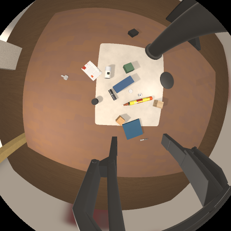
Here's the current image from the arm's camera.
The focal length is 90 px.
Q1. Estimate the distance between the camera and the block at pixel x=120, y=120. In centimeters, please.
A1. The camera is 37.0 cm from the block at pixel x=120, y=120.

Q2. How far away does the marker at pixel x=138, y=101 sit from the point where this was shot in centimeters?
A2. About 36.7 cm.

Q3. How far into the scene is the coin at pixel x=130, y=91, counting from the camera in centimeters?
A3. The coin at pixel x=130, y=91 sits about 37.0 cm away.

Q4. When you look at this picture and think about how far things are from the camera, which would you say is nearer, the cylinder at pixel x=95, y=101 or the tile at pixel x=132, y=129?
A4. Should be the cylinder.

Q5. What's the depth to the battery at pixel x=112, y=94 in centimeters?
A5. Roughly 35.7 cm.

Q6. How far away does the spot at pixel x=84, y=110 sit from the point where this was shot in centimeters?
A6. 38.1 cm or so.

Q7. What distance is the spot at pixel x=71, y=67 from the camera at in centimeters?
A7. It's roughly 32.8 cm from the lens.

